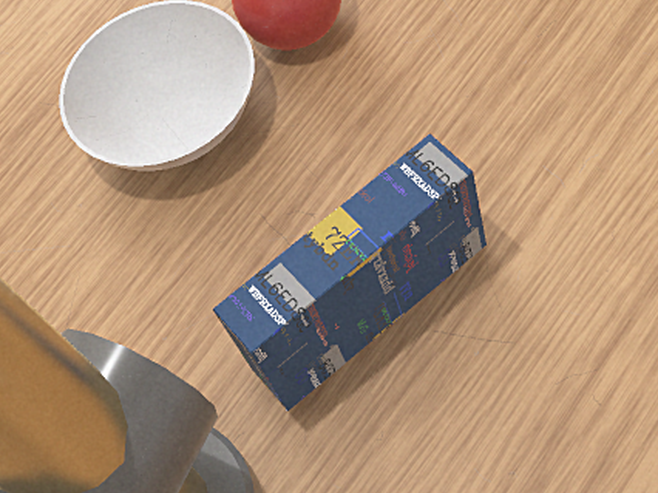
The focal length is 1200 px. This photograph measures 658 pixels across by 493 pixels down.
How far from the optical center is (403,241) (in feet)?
2.35

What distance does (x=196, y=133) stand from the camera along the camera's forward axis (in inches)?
34.69

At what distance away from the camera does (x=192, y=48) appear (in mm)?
906

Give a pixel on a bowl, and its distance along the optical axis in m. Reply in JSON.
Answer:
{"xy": [158, 85], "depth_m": 0.910}

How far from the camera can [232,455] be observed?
0.72 meters

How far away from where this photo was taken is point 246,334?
2.269 feet

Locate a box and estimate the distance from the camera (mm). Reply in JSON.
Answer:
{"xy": [356, 271], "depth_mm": 702}

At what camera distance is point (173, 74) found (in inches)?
35.88

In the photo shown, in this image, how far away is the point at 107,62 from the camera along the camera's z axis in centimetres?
90.1
